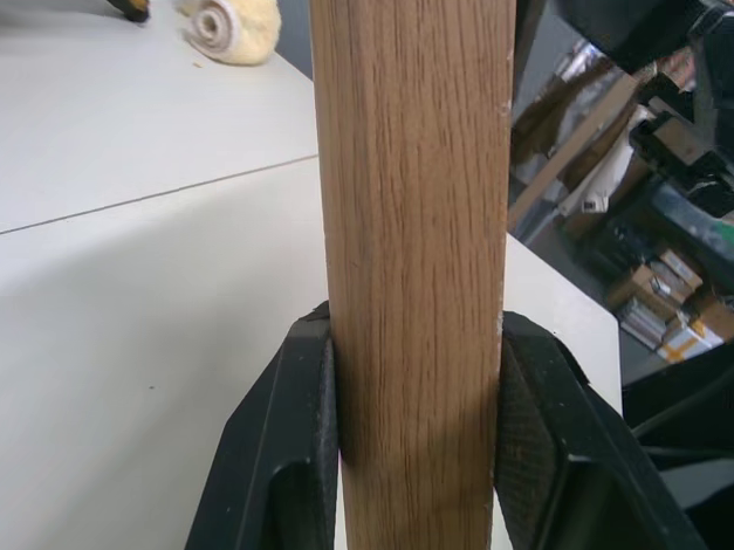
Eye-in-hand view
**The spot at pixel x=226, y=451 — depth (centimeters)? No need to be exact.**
6cm

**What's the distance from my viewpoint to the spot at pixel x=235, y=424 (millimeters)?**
65mm

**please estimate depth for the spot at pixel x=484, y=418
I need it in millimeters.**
78mm

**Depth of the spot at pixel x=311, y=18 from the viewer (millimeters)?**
76mm

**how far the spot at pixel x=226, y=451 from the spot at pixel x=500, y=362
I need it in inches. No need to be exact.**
2in

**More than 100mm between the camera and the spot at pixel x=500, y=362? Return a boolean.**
false

